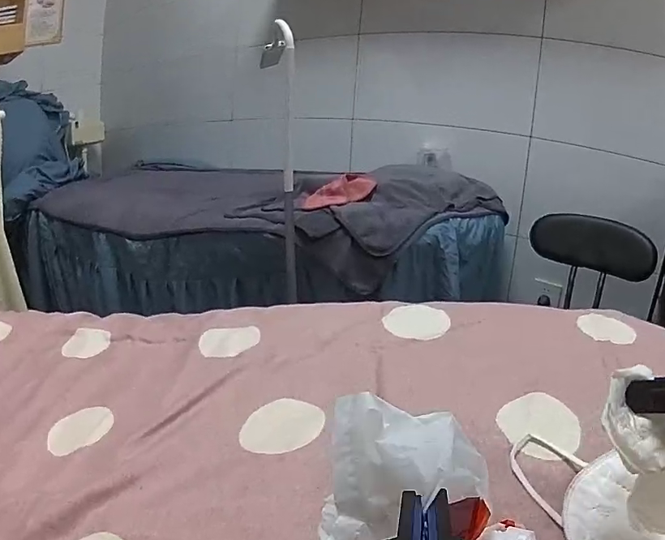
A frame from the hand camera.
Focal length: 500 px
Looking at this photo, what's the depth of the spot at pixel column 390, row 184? approx. 100.0 centimetres
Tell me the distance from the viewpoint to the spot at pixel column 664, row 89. approx. 102.6 centimetres
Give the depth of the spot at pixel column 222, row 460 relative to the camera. approx. 33.8 centimetres
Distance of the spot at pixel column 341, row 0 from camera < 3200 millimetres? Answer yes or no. yes
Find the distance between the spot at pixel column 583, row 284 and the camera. approx. 115.0 centimetres
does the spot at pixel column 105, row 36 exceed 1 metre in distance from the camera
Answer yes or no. yes
